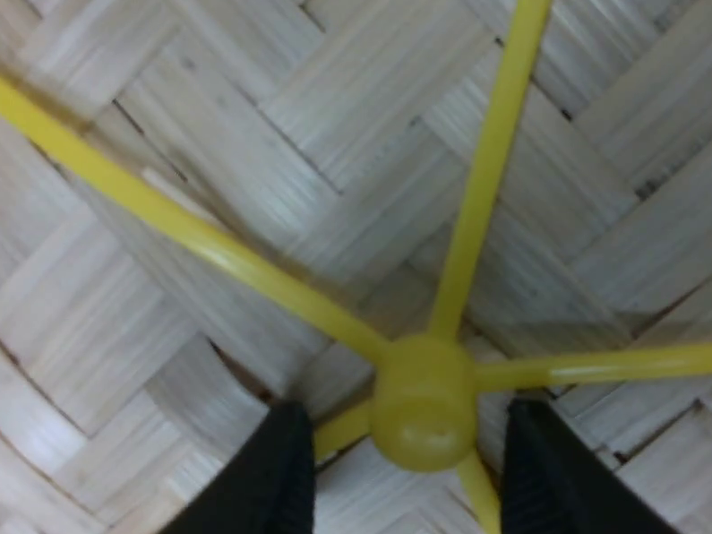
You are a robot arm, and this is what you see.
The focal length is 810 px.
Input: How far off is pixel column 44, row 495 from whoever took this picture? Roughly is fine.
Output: 136 mm
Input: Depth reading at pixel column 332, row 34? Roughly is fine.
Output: 104 mm
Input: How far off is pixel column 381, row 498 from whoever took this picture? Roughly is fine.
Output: 123 mm
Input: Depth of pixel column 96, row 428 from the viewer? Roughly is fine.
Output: 128 mm
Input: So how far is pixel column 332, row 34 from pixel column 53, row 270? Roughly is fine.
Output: 54 mm
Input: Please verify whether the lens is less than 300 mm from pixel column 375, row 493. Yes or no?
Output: yes
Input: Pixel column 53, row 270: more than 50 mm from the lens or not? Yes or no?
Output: yes
